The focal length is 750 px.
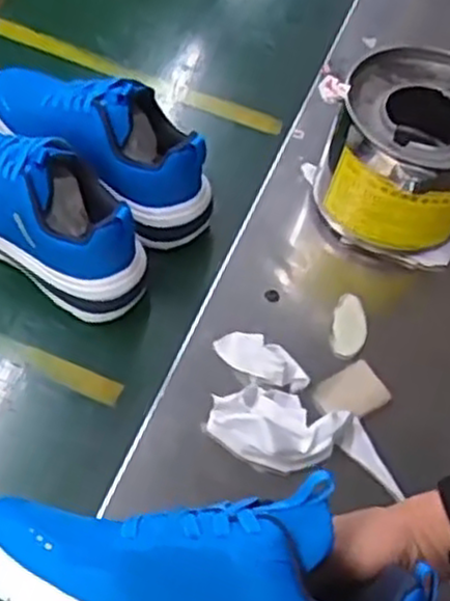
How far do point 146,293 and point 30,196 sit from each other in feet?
0.43

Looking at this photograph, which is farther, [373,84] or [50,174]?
[373,84]

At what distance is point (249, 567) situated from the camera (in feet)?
1.24

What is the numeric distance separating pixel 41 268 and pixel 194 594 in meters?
0.34

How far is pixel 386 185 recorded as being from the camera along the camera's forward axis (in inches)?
24.74

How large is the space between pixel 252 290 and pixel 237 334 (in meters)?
0.05

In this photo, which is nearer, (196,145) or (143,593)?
(143,593)

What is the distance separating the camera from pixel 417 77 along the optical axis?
0.68 m

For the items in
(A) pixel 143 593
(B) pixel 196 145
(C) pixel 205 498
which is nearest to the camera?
(A) pixel 143 593

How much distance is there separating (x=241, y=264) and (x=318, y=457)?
0.596 ft

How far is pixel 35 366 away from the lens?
61.3 centimetres

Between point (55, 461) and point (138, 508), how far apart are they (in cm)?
7.8

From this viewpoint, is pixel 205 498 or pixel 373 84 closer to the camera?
pixel 205 498

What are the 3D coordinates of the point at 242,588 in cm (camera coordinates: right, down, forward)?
(0.9, 14.6, 37.7)

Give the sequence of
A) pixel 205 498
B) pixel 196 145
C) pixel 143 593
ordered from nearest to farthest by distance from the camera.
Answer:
pixel 143 593, pixel 205 498, pixel 196 145

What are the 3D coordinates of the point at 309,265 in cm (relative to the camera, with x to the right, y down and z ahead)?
(7.4, -3.0, 69.4)

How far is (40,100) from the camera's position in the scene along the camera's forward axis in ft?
2.22

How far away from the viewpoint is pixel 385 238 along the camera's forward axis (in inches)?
26.20

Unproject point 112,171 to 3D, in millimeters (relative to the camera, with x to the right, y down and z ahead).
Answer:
(-97, -109, 650)

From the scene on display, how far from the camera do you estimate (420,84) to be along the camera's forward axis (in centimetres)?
67.9

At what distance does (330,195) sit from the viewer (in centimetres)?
68.3

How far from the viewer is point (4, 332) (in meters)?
0.62

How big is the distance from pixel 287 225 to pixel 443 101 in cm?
16.1
